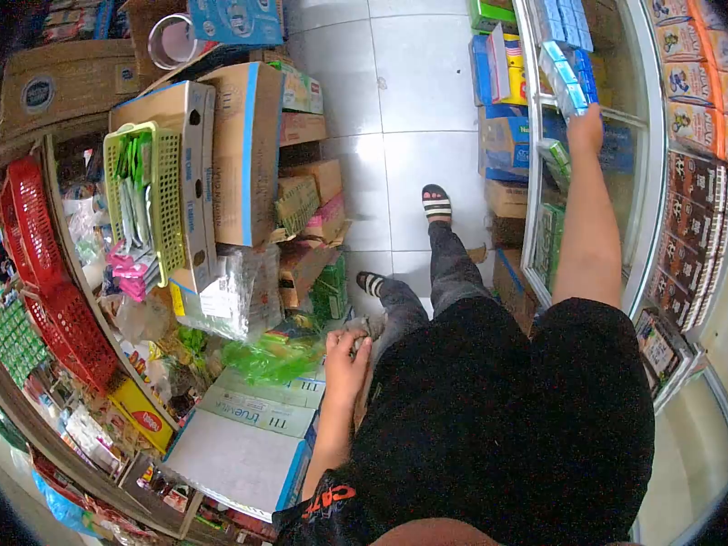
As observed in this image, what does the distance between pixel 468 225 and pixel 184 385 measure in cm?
141.0

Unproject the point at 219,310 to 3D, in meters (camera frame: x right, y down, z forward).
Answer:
(-0.355, 0.096, 0.623)

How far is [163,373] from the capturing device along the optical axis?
0.908 m

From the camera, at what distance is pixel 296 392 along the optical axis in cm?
84.9

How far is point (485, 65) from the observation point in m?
0.643

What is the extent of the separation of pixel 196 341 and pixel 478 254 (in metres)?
1.156

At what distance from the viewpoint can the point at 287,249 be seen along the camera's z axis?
0.758 metres

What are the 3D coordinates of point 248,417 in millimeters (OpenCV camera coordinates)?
(-365, 463, 749)

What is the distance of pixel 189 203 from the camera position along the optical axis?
17.98 inches

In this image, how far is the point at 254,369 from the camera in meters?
0.698

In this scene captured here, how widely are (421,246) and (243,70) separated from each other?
3.008 feet

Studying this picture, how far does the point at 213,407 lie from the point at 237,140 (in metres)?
0.837

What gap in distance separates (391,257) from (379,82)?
0.753m

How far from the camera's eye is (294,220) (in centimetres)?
68.5

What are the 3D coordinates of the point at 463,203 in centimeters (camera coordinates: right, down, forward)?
(40.2, -28.0, 106.2)

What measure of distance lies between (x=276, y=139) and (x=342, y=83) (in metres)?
0.561

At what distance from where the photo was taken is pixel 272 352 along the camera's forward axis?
727 mm

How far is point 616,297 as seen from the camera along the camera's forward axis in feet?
0.694
